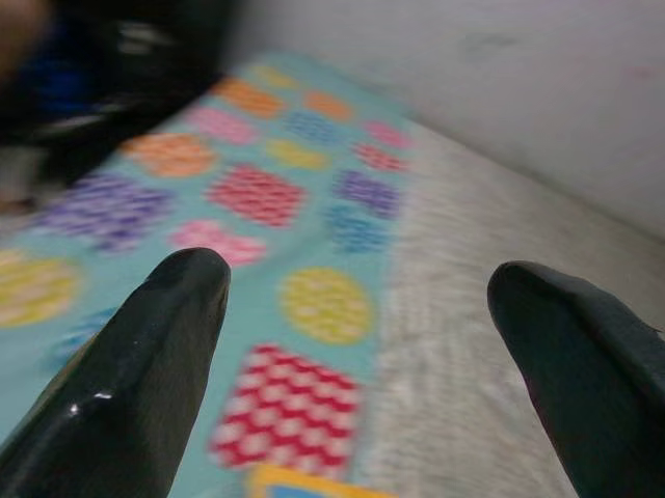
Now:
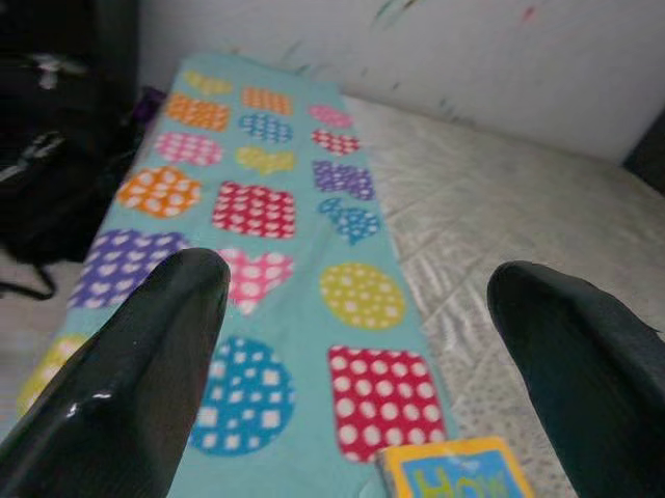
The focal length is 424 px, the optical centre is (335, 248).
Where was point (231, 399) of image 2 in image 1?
hidden
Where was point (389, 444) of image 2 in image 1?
[268, 461]
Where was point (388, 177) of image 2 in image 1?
[420, 205]
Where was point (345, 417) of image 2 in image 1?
[233, 416]
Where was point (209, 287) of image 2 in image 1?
on the gripper
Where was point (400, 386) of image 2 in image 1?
[318, 406]
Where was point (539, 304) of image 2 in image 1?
on the gripper
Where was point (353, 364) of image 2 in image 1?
[275, 367]
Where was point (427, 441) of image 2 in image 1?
[315, 474]
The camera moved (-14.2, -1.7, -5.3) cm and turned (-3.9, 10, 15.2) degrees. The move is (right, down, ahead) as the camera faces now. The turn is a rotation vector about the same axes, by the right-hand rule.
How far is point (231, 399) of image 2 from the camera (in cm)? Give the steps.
In image 1: hidden, so can't triangulate
Estimated depth ≈ 44.6 cm
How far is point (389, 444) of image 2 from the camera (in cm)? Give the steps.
In image 1: (268, 461)
Lens distortion: small
Corrected for the turn = (268, 461) rotated by (3.9, -10, -15.2) degrees = (249, 452)
Parallax in x = 249 - 389 = -140 px
Pixels from centre = 249 - 335 = -86 px
Depth = (focal length · move right - pixels from centre · move ahead) / parallax = (424 · (-14.2) - (-86) · (-5.3)) / (-140) = (-6020.8 - 455.8) / (-140) = -6476.6 / (-140) = 46.3 cm
